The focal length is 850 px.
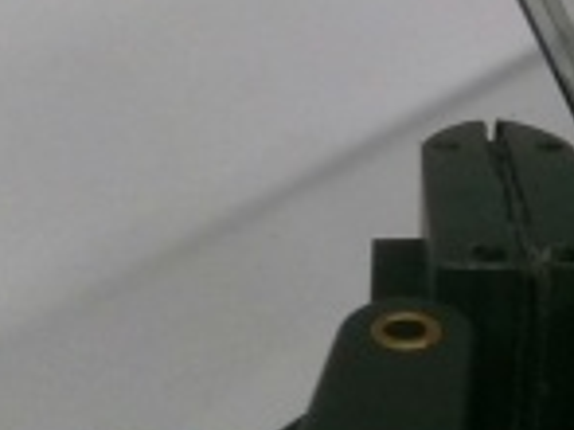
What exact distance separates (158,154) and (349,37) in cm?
4.8

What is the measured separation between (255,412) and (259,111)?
5.9cm

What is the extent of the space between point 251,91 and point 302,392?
0.061 metres

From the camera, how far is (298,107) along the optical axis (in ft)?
0.546

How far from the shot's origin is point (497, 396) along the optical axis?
0.078 metres

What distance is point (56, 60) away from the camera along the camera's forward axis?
0.561ft

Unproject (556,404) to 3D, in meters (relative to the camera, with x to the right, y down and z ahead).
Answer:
(0.025, 0.017, 0.077)

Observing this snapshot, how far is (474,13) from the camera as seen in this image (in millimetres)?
181

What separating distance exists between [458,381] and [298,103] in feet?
0.356

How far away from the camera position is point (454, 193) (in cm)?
9.0

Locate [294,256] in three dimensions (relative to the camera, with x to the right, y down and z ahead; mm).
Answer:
(2, 7, 150)

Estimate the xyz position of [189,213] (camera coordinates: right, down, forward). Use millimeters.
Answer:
(-17, -1, 154)

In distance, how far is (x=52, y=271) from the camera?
148 mm

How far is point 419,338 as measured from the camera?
0.071m

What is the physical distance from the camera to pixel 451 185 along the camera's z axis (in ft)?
0.300

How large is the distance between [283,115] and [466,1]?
0.052 metres

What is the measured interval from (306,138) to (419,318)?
3.66 inches

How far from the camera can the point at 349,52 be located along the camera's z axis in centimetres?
17.4
